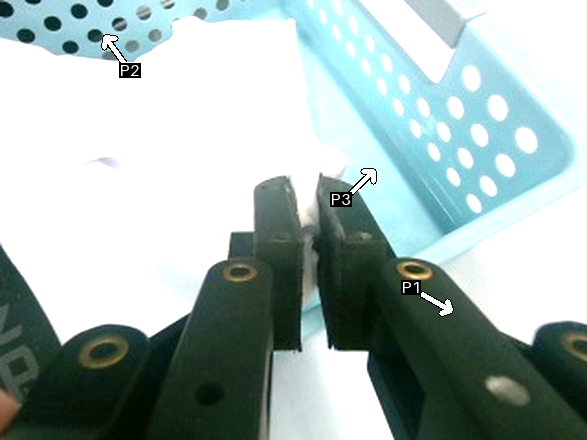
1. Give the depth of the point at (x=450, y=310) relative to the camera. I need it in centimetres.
Somewhere near 7 cm.
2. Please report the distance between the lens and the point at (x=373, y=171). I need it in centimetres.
Somewhere near 21 cm.
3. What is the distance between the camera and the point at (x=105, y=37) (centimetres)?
The camera is 22 cm from the point at (x=105, y=37).
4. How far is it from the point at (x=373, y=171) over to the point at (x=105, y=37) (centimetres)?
It comes to 17 cm.
